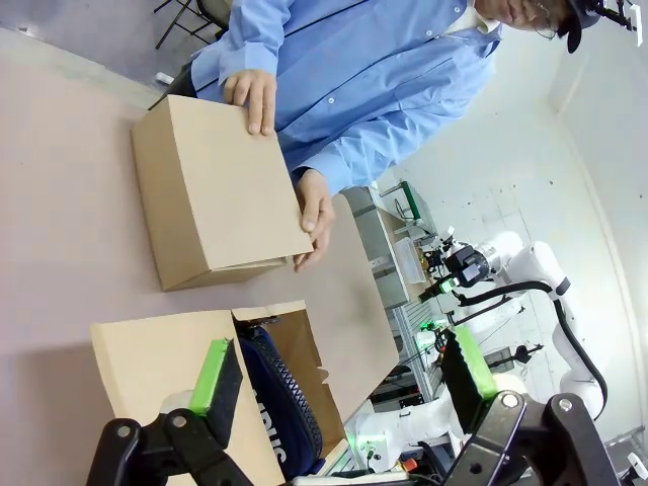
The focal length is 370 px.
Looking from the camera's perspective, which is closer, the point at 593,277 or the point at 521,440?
the point at 521,440

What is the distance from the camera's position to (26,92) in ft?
1.004

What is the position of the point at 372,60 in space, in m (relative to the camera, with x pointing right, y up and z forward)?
(0.092, 0.361, 0.639)

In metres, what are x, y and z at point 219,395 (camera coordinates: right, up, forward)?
(-0.033, -0.047, 0.108)

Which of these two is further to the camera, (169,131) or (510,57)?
(510,57)

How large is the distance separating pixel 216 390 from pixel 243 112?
567 mm

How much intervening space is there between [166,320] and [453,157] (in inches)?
140.04

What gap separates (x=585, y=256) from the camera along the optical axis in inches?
109.79

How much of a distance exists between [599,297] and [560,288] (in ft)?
9.070

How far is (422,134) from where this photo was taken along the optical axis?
75.0cm

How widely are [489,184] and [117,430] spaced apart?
3625 mm

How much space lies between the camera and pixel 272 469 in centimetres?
35.1

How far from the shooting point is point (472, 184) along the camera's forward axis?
10.860ft

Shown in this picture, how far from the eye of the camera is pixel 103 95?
16.86 inches

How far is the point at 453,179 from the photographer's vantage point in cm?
339.0

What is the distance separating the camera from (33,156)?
307 mm

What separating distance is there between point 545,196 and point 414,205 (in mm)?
1770

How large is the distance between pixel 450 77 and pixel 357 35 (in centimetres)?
20.5

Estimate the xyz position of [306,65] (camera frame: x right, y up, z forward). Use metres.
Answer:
(-0.034, 0.350, 0.644)

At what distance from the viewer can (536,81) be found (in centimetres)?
279.4

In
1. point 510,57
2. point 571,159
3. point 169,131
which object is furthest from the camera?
point 571,159

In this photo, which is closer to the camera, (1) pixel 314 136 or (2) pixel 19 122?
(2) pixel 19 122

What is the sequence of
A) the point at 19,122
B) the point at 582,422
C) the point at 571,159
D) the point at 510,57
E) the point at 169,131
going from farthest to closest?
the point at 571,159 → the point at 510,57 → the point at 169,131 → the point at 19,122 → the point at 582,422
